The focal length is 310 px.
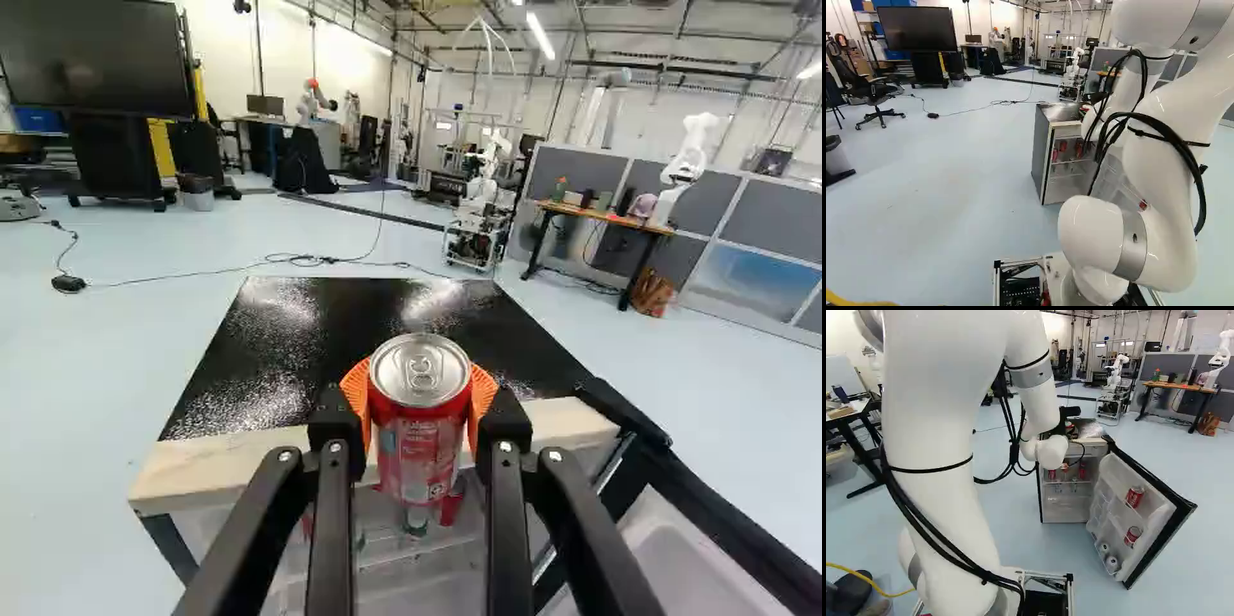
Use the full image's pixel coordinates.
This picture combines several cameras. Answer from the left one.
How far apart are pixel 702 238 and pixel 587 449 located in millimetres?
3472

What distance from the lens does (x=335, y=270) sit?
256.8 cm

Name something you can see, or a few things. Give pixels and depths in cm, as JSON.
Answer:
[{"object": "red can", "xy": [418, 445], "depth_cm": 17.0}]

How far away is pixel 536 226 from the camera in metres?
3.336

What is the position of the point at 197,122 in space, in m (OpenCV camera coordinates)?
(-2.532, -2.232, 3.349)

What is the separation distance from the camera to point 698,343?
2376mm

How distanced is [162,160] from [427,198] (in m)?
4.074

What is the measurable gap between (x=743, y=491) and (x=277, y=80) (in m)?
8.211

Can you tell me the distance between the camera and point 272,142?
5524 mm

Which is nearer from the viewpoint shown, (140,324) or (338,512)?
(338,512)

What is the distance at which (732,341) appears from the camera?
2.507 meters

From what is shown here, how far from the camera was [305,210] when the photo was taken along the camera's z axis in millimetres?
4178

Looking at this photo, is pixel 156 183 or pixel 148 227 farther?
pixel 156 183

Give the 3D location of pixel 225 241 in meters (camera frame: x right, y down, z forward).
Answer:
(-1.810, -0.734, 2.777)

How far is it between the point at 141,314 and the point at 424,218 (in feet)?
12.222

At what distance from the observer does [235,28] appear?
492.5 centimetres

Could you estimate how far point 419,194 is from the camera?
619.9 centimetres

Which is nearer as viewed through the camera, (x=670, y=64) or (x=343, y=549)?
(x=343, y=549)
